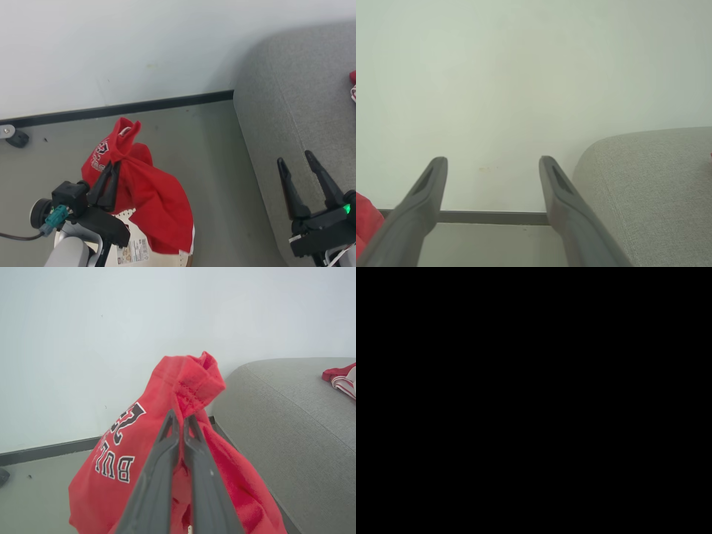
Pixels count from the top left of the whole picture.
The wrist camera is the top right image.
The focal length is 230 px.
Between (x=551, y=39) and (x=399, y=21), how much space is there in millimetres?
332

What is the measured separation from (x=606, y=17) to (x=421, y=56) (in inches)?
15.68

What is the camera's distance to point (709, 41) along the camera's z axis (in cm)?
47.9

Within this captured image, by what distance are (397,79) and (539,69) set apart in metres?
0.35

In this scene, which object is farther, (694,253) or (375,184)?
(375,184)

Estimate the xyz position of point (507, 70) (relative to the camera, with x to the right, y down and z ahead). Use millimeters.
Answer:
(-60, -139, 523)

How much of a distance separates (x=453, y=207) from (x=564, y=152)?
403 mm

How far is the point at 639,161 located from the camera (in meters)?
0.38

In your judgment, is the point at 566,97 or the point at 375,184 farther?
the point at 375,184

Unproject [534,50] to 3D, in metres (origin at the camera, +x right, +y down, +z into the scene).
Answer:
(-0.001, -0.173, 0.504)

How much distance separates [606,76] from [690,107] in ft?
0.62

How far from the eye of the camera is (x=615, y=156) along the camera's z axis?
41.5 cm

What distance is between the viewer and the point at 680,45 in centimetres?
48.5

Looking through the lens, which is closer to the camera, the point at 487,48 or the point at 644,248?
the point at 644,248

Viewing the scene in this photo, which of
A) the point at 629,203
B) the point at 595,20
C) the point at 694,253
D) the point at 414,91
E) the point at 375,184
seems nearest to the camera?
the point at 694,253

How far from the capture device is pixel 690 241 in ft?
0.79

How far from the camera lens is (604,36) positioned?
0.49m

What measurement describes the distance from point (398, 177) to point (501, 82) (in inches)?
17.79

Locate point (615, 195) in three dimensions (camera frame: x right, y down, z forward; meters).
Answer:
(0.116, 0.088, 0.339)

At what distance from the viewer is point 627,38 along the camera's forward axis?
0.48 meters

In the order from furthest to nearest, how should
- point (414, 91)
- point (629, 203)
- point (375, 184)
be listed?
point (375, 184) > point (414, 91) > point (629, 203)

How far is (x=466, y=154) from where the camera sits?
0.62m

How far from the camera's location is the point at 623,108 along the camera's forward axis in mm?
543
